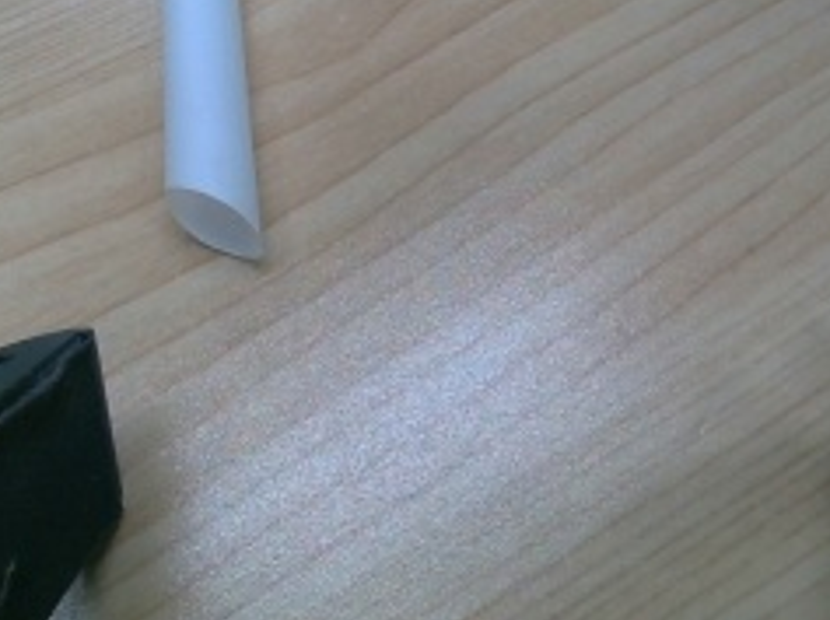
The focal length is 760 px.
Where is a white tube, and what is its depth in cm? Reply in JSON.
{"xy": [208, 106], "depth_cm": 10.8}
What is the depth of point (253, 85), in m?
0.122
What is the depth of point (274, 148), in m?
0.117
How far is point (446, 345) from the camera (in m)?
0.104
